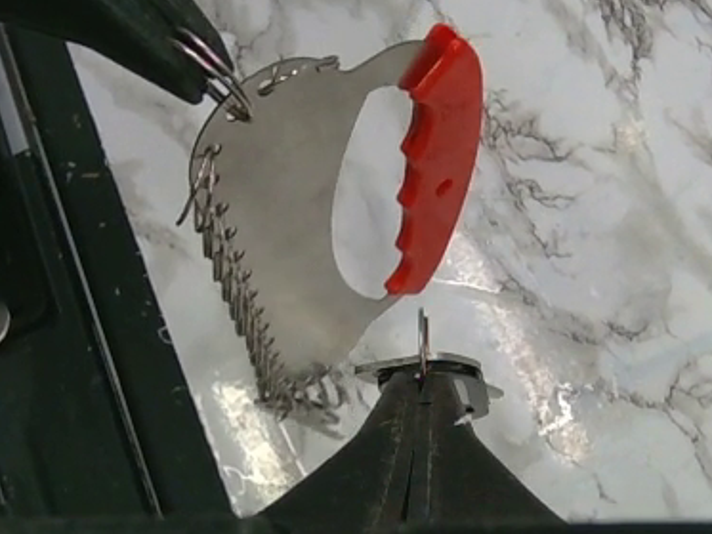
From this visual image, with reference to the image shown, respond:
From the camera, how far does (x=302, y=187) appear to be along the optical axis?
0.584ft

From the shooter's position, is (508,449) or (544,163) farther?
(544,163)

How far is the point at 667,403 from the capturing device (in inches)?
13.05

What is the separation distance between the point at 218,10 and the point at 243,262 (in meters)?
0.336

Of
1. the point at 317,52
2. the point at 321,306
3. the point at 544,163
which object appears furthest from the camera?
the point at 317,52

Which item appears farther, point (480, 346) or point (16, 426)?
point (16, 426)

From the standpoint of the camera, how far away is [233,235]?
17.3 centimetres

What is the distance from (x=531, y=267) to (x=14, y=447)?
0.891 ft

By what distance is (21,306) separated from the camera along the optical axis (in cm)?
41.4

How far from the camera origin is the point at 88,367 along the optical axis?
15.76 inches

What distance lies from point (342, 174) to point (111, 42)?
26.5 centimetres

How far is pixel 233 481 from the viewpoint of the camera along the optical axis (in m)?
0.362

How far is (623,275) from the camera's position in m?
0.359

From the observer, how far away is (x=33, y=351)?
1.340 feet

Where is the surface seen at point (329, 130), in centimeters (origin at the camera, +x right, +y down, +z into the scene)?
(-0.6, -3.1, 17.5)

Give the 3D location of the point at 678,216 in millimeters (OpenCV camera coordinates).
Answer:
(163, -26, 364)

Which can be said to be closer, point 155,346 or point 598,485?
point 598,485

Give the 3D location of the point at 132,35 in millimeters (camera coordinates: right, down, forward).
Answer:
(-40, -42, 142)

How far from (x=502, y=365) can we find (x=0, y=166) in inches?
11.83

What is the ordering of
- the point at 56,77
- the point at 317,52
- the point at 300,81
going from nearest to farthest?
the point at 300,81
the point at 317,52
the point at 56,77

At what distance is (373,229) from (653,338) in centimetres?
15.2

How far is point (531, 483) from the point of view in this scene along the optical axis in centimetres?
33.2

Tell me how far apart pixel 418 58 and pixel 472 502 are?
5.51 inches
